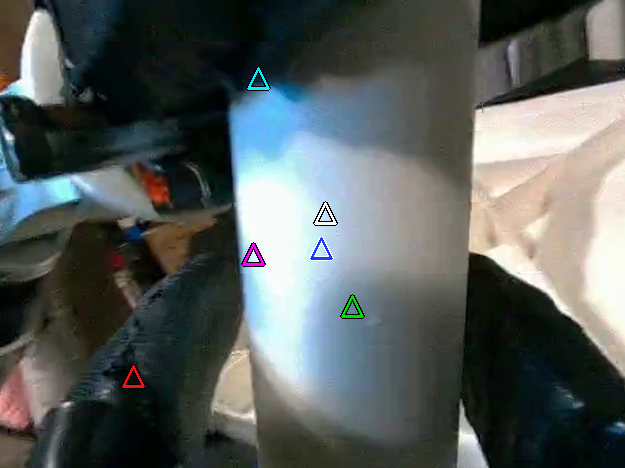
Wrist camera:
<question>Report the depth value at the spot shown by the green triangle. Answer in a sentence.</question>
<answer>The distance from the camera to the spot shown by the green triangle comes out to 0.070m.</answer>
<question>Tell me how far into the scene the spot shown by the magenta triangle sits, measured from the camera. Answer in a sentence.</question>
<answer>Relative to the camera, the spot shown by the magenta triangle sits at a depth of 0.077m.</answer>
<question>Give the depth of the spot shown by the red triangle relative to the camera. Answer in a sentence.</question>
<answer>The range from the camera to the spot shown by the red triangle is 0.067m.</answer>
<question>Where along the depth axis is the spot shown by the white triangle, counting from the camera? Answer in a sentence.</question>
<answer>The camera is separated from the spot shown by the white triangle by 0.067m.</answer>
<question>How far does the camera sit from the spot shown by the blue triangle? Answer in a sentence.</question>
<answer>From the viewpoint of this photo, the spot shown by the blue triangle is 0.069m away.</answer>
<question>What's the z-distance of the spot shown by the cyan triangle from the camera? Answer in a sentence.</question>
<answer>The distance from the camera to the spot shown by the cyan triangle comes out to 0.066m.</answer>
